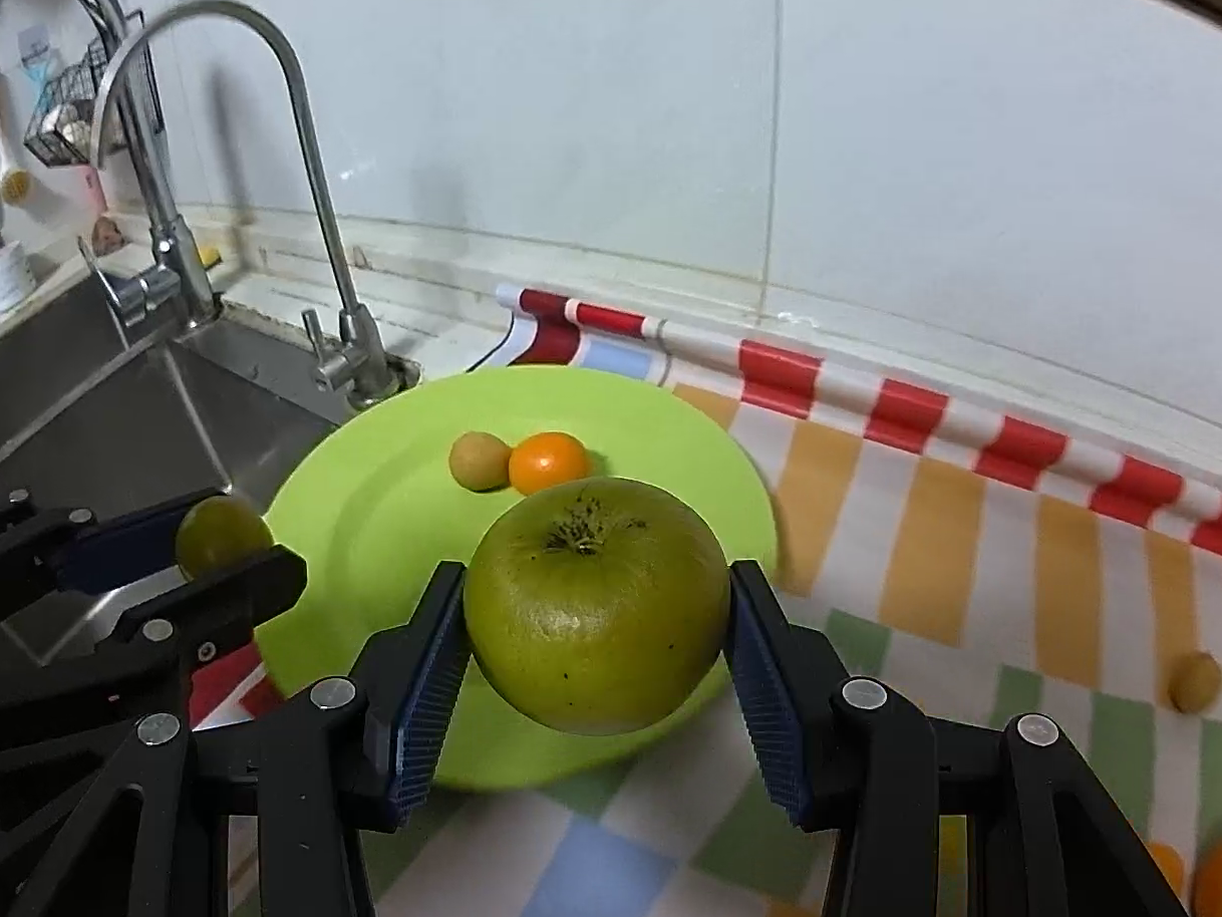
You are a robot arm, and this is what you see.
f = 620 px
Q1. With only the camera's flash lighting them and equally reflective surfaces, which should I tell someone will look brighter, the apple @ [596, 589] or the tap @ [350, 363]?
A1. The apple

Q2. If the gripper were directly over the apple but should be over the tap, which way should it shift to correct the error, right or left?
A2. Left

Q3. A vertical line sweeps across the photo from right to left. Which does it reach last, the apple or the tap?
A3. The tap

